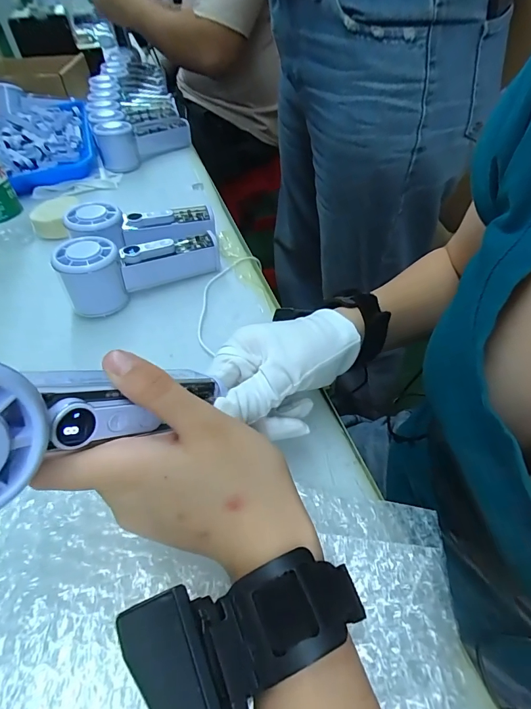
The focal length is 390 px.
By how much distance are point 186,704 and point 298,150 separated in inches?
28.44

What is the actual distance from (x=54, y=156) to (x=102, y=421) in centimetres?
63.3

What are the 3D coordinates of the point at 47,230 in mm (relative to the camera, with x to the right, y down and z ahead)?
(-268, -152, 478)

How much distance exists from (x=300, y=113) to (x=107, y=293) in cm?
44.2

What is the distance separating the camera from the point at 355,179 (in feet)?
1.72

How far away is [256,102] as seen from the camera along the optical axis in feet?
3.36

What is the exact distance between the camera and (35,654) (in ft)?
0.52

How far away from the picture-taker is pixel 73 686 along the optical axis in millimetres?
157

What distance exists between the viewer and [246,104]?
101.2cm

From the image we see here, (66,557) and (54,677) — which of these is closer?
(54,677)

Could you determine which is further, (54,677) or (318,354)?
(318,354)

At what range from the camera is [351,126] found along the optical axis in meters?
0.48

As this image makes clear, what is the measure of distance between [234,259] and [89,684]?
1.196ft

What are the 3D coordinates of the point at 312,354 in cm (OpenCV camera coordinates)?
(2.9, 0.0, 24.2)

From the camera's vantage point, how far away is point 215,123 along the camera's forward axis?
1028 mm

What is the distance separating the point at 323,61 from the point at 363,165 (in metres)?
0.13

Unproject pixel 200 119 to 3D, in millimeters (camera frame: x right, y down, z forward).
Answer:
(-174, -623, 1031)

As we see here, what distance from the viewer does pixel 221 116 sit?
101.9 cm

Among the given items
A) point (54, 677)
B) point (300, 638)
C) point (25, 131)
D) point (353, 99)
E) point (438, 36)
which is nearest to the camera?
point (300, 638)

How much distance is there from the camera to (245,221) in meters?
1.63

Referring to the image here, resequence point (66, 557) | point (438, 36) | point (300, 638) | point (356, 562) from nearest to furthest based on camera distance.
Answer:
point (300, 638), point (66, 557), point (356, 562), point (438, 36)

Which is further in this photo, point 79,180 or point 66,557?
point 79,180

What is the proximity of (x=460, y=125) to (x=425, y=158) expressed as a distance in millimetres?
57
